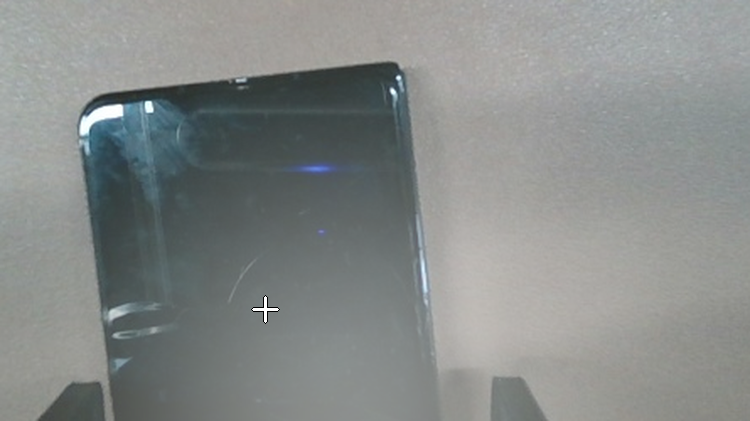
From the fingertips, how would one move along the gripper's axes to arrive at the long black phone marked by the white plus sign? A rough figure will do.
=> left by 0.01m, up by 0.03m, back by 0.02m
